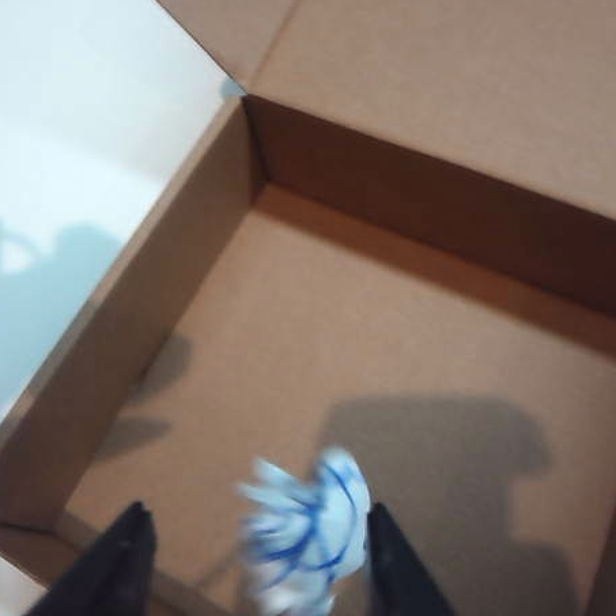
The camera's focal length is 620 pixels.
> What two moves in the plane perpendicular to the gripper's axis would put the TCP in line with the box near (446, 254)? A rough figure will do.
It's 6 centimeters to the right and 5 centimeters down.
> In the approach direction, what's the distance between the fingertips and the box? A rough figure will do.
About 19 centimeters.
